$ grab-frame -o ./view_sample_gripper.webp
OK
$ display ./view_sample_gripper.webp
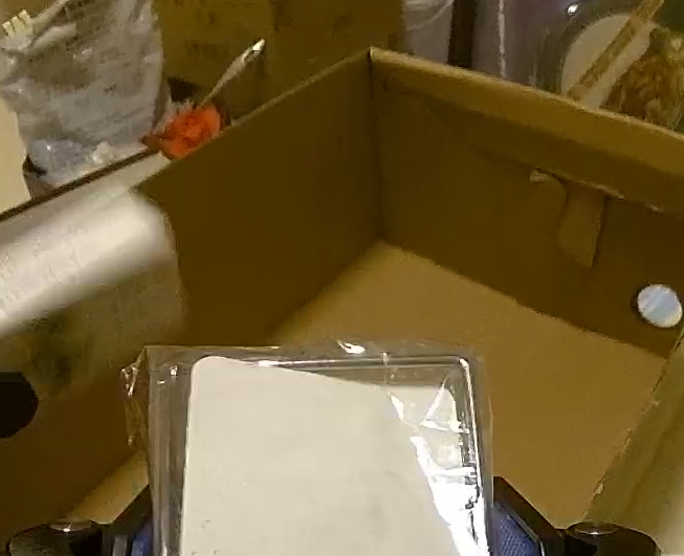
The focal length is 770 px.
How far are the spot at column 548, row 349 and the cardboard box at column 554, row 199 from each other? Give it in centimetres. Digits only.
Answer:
7.3
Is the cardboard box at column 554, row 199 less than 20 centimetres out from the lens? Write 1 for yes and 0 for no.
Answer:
0
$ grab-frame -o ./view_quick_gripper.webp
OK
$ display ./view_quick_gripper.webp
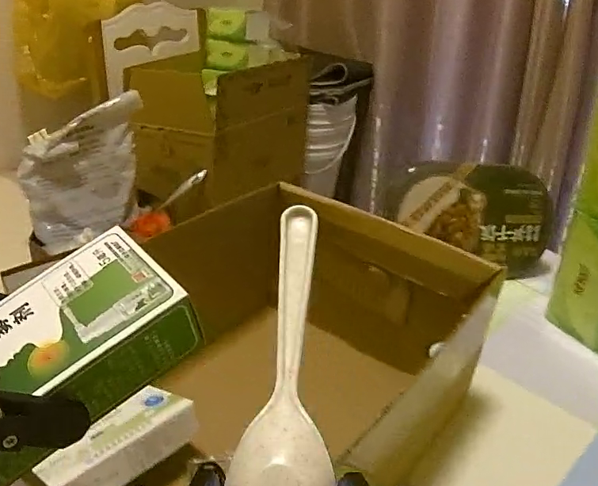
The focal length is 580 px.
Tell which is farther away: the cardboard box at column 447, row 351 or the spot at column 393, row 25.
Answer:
spot at column 393, row 25
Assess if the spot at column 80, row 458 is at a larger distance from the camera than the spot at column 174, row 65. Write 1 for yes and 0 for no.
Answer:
0
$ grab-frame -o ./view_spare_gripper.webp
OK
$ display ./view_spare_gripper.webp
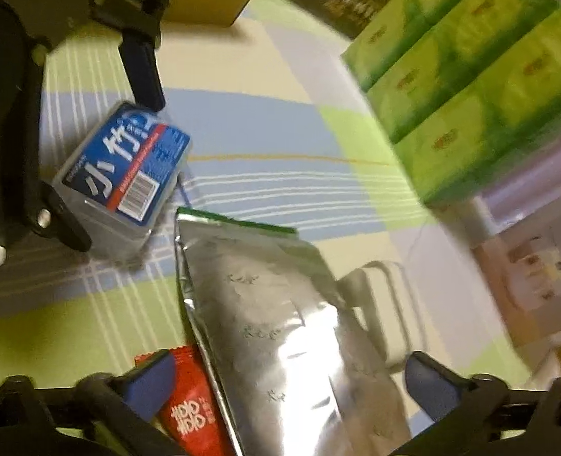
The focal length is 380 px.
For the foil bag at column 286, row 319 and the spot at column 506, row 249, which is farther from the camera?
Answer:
spot at column 506, row 249
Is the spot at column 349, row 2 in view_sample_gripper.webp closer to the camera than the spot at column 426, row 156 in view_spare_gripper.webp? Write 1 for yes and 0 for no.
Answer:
0
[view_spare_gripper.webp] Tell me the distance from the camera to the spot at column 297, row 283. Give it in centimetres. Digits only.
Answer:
17.0
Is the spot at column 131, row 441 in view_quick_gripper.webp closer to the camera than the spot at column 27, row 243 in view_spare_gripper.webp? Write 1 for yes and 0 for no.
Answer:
0
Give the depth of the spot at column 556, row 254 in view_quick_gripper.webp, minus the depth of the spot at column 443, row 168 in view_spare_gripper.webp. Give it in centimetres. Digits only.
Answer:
30.5
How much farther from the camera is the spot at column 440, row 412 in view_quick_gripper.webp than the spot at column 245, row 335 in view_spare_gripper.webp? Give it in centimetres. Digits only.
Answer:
21.5
